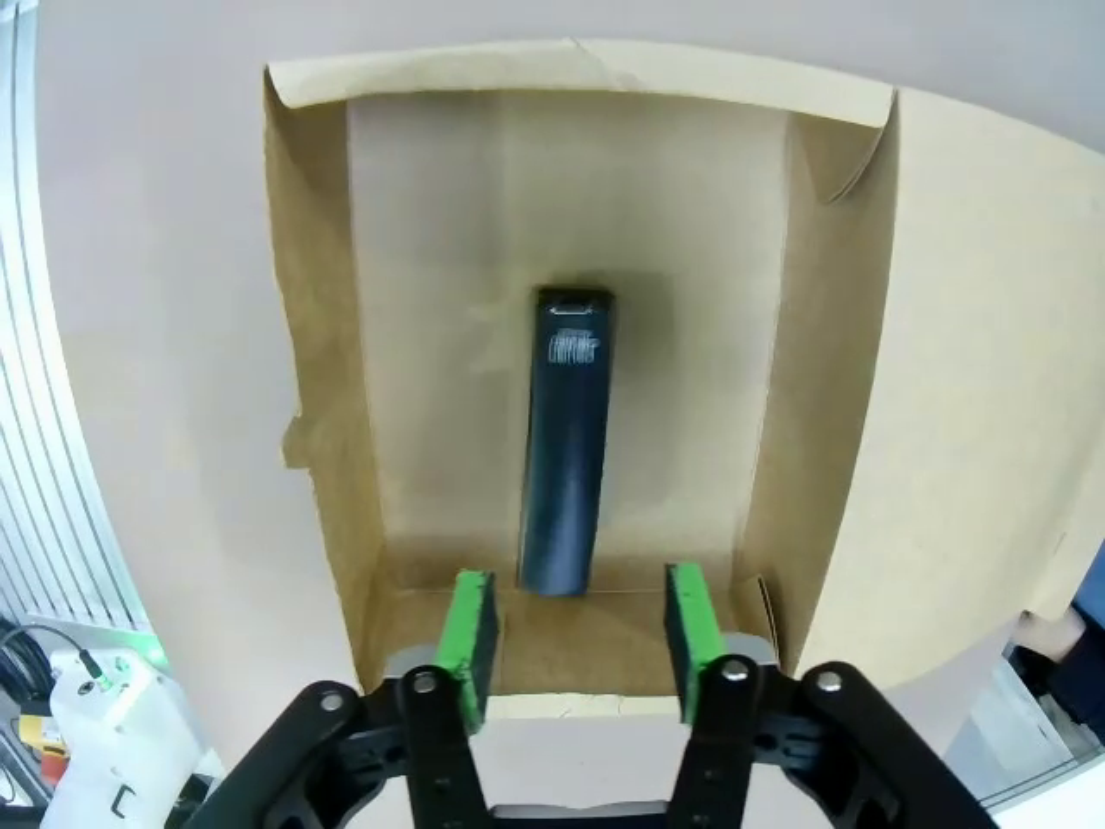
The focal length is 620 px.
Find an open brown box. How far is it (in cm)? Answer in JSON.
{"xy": [320, 398], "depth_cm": 21.0}
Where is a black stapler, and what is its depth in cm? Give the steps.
Pixel: (568, 441)
Edge pixels: (528, 439), (605, 444)
Size in pixels = √((605 - 528)² + (444 - 439)²) = 77 px
Real size ≈ 3.0 cm
Distance = focal length × real size / size in pixels = 620 × 3.0 / 77 = 24.2 cm
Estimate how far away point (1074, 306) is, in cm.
17.5
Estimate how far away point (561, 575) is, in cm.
25.2
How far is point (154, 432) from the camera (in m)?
0.278
